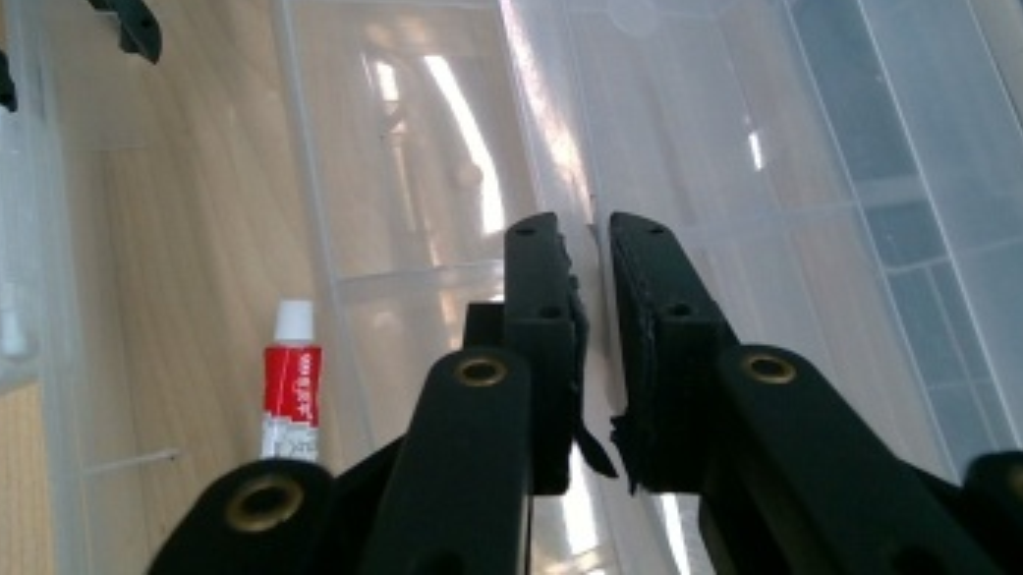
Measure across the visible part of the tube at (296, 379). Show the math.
Actual size ≈ 1.9 cm
Edges: (265, 378), (319, 380)
Size in the image = √((319 - 265)² + (380 - 378)²) = 54 px
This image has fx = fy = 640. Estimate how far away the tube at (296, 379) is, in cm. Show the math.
Distance from the camera = focal length × actual size / size in the image = 640 × 1.9 / 54 = 22.5 cm
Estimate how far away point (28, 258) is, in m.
0.149
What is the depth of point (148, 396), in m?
0.234
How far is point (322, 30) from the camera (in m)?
0.307
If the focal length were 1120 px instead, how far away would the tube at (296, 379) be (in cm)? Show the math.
Distance from the camera = focal length × actual size / size in the image = 1120 × 1.9 / 54 = 39.4 cm
